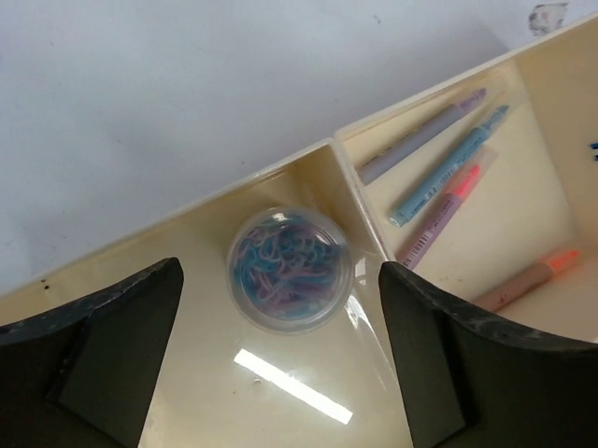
Tell me the sideways offset of the jar relative to the end effector. [centimeters]

Right 0.5 centimeters.

What's the remaining forward stroke to the jar? [centimeters]

0.9 centimeters.

